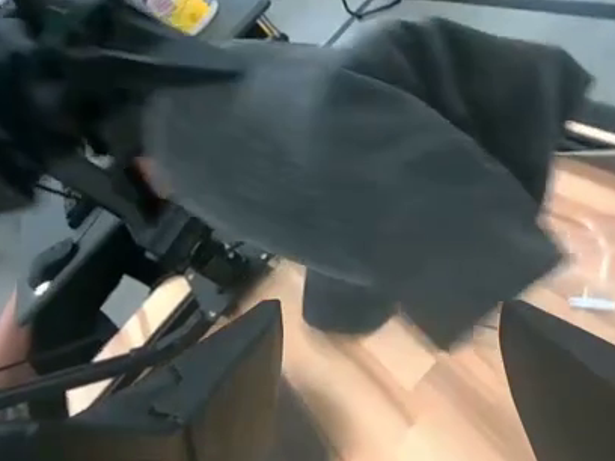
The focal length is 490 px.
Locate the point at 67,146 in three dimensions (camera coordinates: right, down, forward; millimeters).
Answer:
(-121, -42, 259)

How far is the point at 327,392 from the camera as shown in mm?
527

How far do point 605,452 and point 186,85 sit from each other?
0.692ft

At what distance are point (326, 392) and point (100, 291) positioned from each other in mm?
654

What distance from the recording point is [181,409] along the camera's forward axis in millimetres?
61

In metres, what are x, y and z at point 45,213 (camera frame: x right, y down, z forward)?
(-0.595, -0.039, 1.168)

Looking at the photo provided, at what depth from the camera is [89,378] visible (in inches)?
25.96

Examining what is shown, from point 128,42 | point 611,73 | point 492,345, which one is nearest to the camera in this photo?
point 128,42

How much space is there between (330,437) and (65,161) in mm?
370

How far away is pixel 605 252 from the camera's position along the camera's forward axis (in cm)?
42.0

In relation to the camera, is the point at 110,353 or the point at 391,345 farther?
the point at 110,353

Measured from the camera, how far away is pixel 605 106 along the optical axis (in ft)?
3.040

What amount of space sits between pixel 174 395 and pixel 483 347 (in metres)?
0.431

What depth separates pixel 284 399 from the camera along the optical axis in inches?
21.85

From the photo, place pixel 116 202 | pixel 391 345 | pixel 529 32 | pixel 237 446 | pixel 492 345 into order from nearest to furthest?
pixel 237 446 < pixel 116 202 < pixel 492 345 < pixel 391 345 < pixel 529 32

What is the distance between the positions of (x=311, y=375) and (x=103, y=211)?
645 millimetres

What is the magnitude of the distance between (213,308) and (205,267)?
5.9cm

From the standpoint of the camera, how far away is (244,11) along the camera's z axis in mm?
914

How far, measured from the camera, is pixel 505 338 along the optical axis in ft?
0.329

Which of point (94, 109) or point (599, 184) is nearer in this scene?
point (94, 109)

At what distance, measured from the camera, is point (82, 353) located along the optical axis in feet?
3.166

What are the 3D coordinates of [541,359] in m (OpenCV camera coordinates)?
(0.042, 0.023, 0.084)

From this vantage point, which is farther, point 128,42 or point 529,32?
point 529,32
